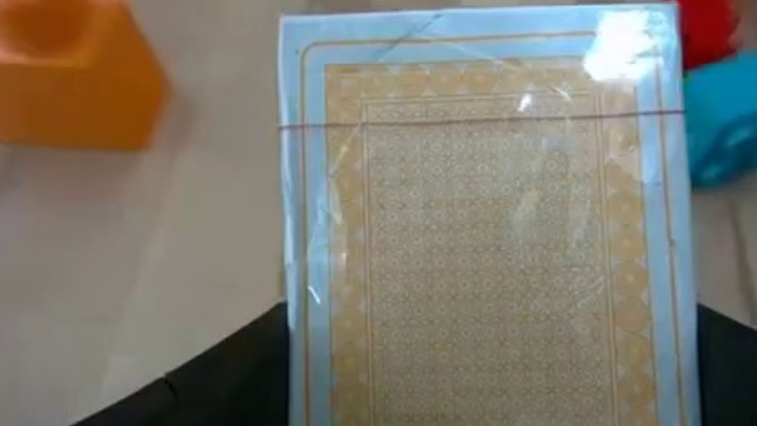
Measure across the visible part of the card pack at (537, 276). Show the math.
Actual size: about 6.2 cm
Edge pixels: (287, 283), (690, 272)
Size in pixels = sqrt((690 - 287)^2 + (283 - 272)^2) = 403 px
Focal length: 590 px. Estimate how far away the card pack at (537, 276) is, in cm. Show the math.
Distance = focal length * actual size / size in pixels = 590 * 6.2 / 403 = 9.1 cm
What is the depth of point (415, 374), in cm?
8.9
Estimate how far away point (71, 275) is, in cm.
16.2
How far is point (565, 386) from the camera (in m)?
0.09
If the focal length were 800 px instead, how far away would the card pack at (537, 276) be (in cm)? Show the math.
Distance = focal length * actual size / size in pixels = 800 * 6.2 / 403 = 12.3 cm
